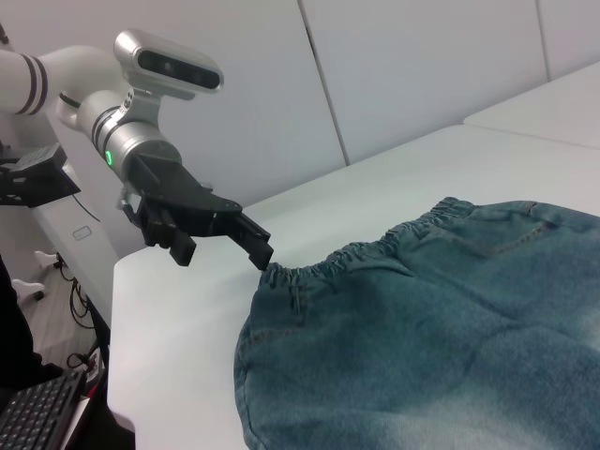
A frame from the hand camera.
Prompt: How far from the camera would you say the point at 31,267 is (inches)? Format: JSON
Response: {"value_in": 126.4}

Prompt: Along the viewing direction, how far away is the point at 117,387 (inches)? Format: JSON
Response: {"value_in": 20.5}

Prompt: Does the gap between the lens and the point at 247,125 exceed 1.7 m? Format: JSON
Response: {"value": false}

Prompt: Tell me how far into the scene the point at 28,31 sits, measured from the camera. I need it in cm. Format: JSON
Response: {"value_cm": 72.2}

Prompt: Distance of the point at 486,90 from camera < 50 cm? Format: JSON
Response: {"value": false}

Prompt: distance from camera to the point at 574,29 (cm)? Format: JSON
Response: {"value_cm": 92.9}

